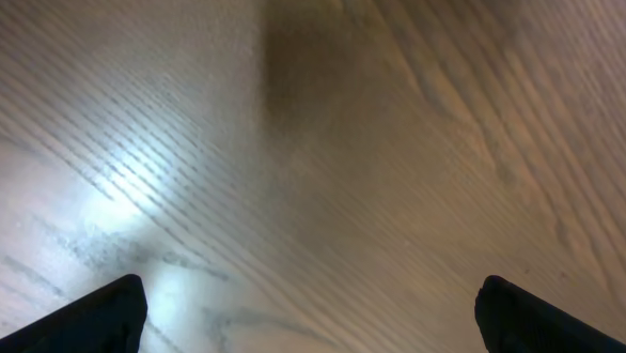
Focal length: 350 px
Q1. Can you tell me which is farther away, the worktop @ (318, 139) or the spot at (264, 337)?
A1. The spot at (264, 337).

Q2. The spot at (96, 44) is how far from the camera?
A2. 189 millimetres.

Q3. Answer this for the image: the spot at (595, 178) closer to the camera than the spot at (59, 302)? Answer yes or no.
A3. No.

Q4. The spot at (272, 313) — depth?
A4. 260 millimetres.

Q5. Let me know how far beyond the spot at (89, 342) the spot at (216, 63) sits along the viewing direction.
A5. 130 millimetres.

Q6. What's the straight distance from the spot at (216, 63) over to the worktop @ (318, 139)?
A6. 79 millimetres.

